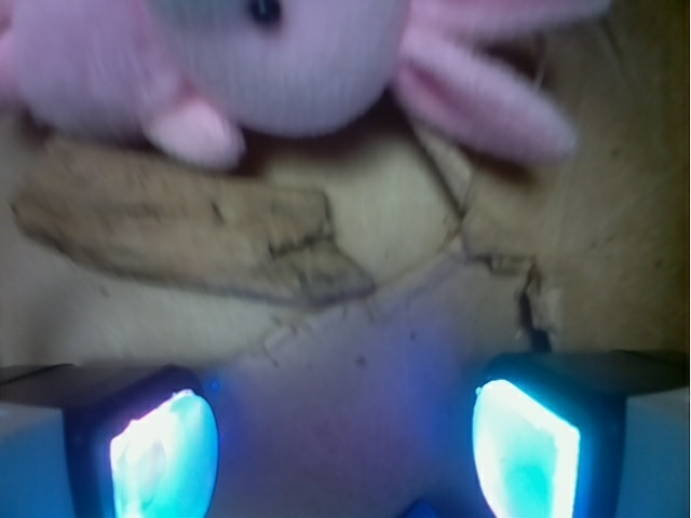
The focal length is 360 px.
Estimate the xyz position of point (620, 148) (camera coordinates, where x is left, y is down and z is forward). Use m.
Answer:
(-0.065, -0.026, 0.074)

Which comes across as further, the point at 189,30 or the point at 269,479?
the point at 269,479

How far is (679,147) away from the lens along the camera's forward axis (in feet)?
0.24

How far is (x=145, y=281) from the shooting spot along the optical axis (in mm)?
70

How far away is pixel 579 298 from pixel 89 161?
9.8cm

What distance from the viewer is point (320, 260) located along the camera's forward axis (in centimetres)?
6.4

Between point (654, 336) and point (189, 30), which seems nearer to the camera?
point (189, 30)

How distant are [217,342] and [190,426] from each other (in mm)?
16

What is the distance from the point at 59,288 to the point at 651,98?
0.14 meters

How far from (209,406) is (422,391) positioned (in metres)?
0.04

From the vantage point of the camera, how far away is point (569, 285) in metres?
0.07

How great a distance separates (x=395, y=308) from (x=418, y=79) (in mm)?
42

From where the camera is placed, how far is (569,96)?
0.07 m

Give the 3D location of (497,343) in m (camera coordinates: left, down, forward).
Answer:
(-0.035, 0.017, 0.073)

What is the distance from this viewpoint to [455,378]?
7.2 centimetres

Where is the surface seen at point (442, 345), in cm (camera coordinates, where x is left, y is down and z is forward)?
(-2.3, 1.7, 7.2)

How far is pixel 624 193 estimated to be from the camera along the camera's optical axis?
0.07 metres

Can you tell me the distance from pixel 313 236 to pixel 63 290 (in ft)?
0.17

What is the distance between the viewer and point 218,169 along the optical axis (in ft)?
0.20

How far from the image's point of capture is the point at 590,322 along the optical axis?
72 mm

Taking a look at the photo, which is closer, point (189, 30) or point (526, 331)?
point (189, 30)
